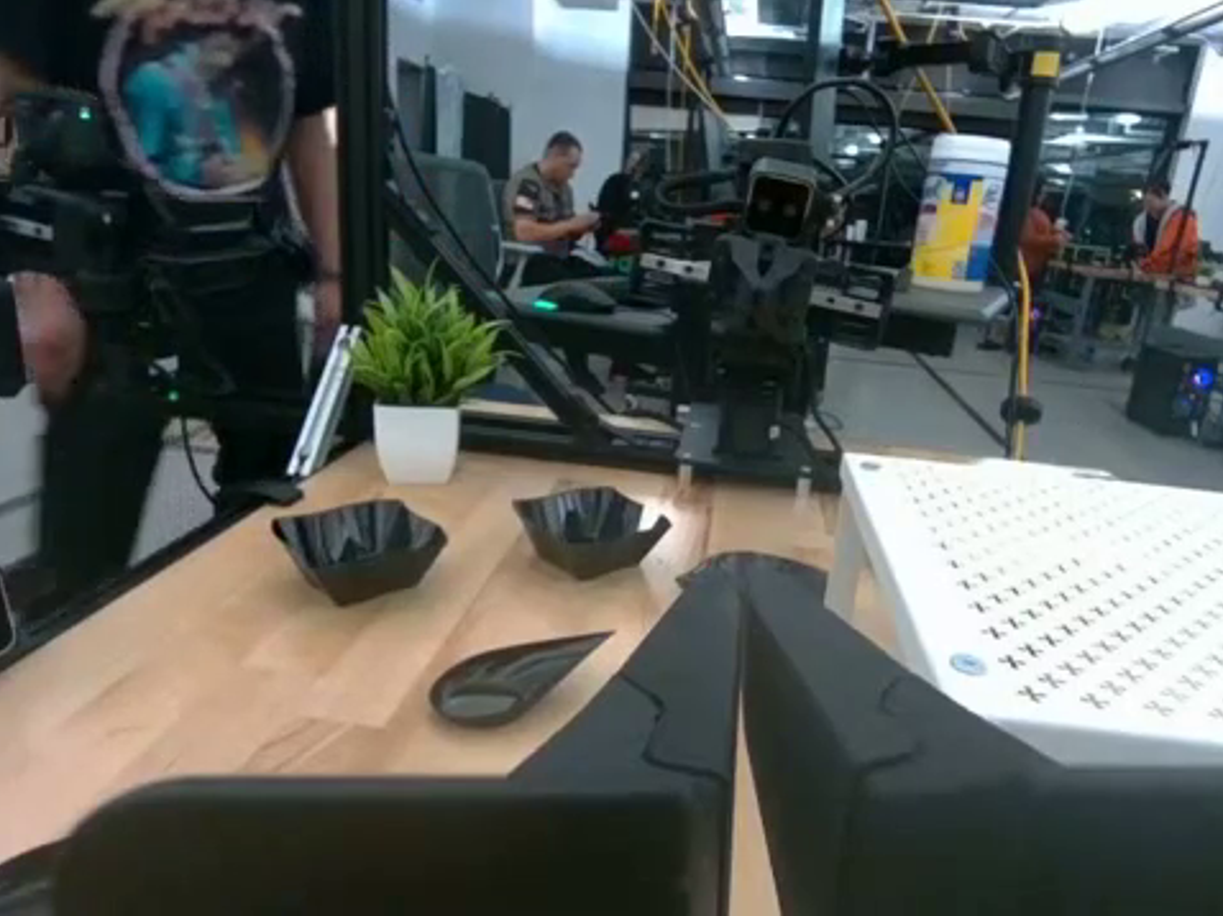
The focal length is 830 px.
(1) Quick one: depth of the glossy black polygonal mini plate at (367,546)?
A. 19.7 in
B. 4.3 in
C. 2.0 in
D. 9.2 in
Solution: A
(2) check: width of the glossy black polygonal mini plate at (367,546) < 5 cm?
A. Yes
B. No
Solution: B
